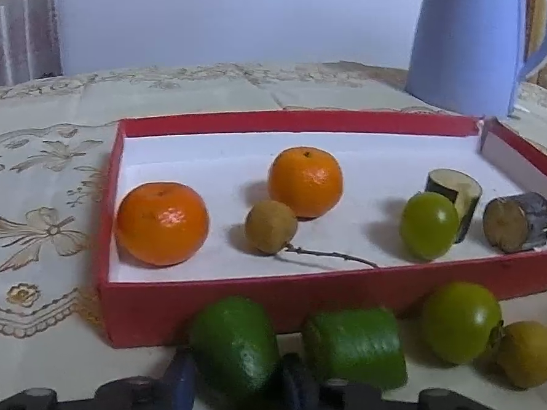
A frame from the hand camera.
Can I get the width of the brown longan at (270, 227)? 26 millimetres.
Please report the distance between the lens and the yellow-brown longan at (527, 354). 155 millimetres.
Who's farther from the camera here, the green cut chunk or the blue electric kettle? The blue electric kettle.
What depth does the camera see the brown longan at (270, 227) at? 225 millimetres.
In this image, which is closer: the green round fruit at (429, 225) or the green tomato-like fruit at (463, 323)? The green tomato-like fruit.
